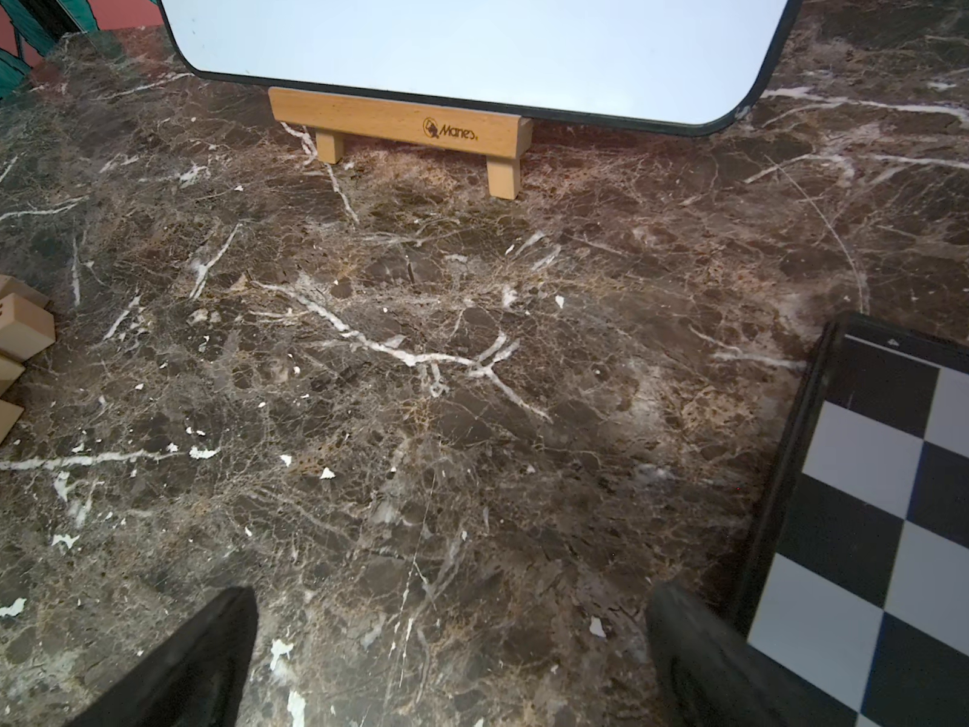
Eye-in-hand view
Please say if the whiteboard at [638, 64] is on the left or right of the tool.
right
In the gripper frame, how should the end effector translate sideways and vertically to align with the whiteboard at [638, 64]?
right: 9.7 cm, up: 12.7 cm
